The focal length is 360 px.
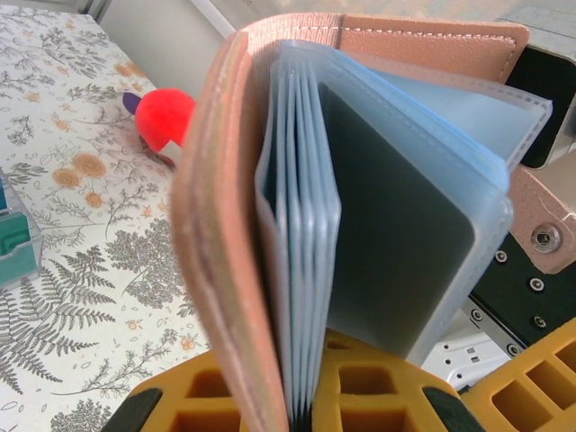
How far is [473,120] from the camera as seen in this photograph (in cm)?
10.6

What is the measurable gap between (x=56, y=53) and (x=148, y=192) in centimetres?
26.3

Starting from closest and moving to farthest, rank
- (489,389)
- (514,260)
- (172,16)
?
(489,389)
(514,260)
(172,16)

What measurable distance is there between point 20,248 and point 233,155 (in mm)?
331

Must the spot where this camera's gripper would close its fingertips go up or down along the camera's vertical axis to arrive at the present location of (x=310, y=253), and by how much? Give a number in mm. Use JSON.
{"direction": "up", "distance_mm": 29}

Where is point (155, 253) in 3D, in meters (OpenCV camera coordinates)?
(-0.163, 0.047, 0.448)

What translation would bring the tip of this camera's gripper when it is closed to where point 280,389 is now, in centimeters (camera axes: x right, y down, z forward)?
(-0.3, -0.7, -3.6)

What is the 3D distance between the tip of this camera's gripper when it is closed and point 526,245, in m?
0.10

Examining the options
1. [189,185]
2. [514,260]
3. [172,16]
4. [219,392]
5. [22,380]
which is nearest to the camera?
[189,185]

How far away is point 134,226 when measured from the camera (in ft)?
1.47

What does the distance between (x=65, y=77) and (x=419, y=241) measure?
0.60 m

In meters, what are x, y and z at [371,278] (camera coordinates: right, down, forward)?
(0.021, 0.015, 0.086)

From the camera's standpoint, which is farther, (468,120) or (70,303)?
(70,303)

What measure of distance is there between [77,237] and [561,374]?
420mm

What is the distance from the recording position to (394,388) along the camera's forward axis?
0.203 feet

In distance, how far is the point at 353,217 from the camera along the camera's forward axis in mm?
83

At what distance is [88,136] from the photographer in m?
0.48

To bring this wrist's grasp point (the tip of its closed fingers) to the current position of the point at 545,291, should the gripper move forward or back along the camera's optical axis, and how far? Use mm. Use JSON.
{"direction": "forward", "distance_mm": 41}

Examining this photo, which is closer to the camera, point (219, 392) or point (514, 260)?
point (219, 392)

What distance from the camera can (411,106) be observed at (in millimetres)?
70

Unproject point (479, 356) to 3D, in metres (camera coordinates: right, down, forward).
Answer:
(0.224, 0.162, 0.404)

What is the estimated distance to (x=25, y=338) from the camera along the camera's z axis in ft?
0.98

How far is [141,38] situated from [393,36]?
777 millimetres

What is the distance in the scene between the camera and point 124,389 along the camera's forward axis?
331 millimetres

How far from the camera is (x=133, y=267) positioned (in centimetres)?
41.3
